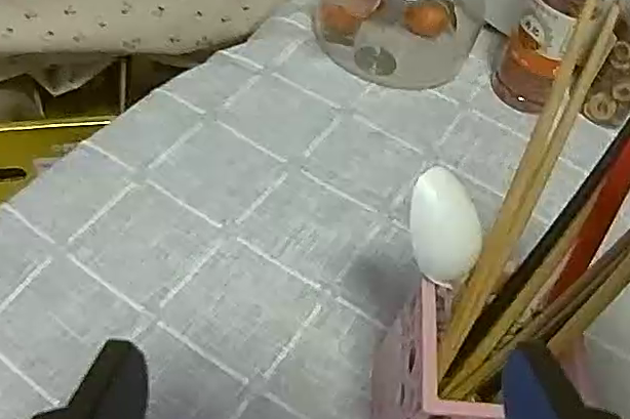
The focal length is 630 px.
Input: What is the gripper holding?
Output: The gripper isn't holding anything.
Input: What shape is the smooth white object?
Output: It is oval, like an egg.
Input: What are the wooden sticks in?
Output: a pink holder
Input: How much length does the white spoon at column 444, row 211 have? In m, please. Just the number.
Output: 0.049
